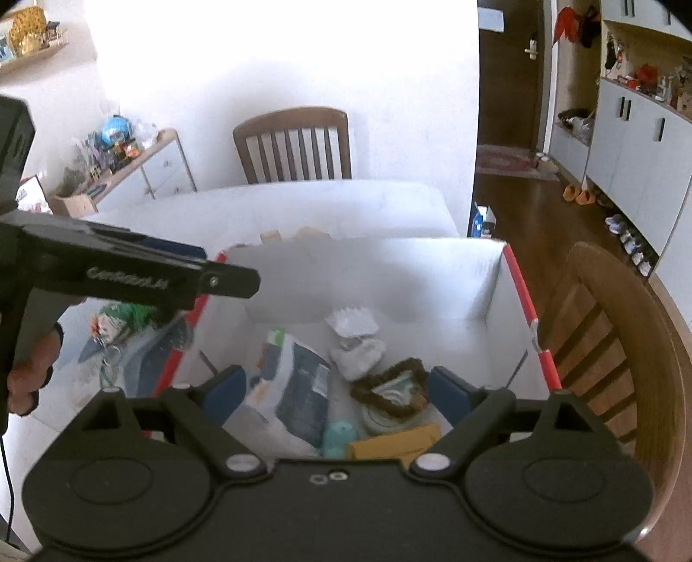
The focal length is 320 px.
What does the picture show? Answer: It shows a close view of a black gripper in front of an open box of small objects on a table in a home.
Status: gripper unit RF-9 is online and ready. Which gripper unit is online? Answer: The gripper unit online is RF-9.
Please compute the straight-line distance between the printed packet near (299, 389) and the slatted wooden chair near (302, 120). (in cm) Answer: 110.9
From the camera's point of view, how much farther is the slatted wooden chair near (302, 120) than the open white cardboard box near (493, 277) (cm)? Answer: 78.6
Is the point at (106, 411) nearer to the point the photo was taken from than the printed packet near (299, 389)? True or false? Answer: true
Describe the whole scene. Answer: A gripper is held over an open white box with red edges, which holds a packet and several small items. The box is on a pale table with wooden chairs around it. Behind are a white wall, a dark door and white cabinets with shoes nearby.
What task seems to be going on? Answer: Handling small items in a box
